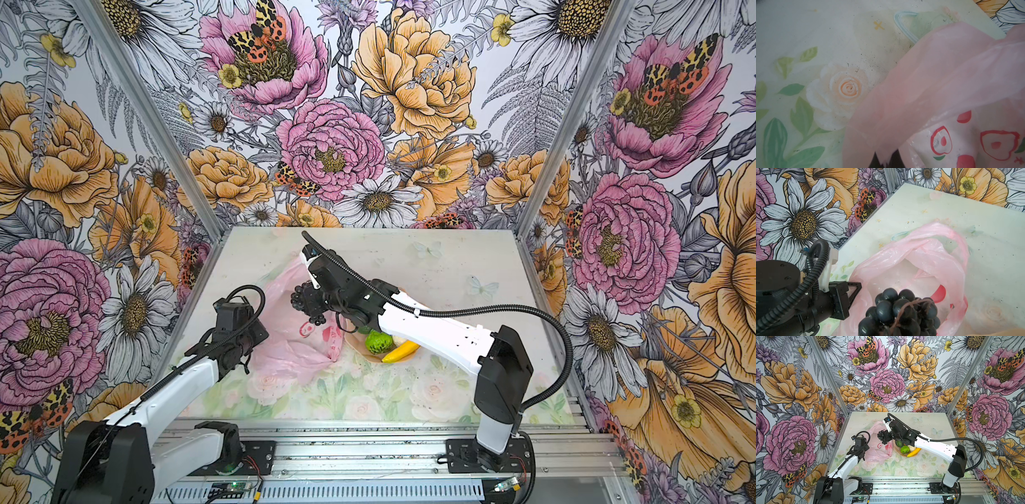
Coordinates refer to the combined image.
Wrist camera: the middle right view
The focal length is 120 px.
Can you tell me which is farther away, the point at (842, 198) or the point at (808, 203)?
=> point at (842, 198)
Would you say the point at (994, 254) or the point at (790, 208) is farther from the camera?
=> point at (790, 208)
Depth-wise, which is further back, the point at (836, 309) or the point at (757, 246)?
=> point at (757, 246)
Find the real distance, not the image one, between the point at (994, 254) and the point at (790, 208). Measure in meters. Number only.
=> 0.643
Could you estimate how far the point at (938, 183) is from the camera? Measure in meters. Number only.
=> 0.532
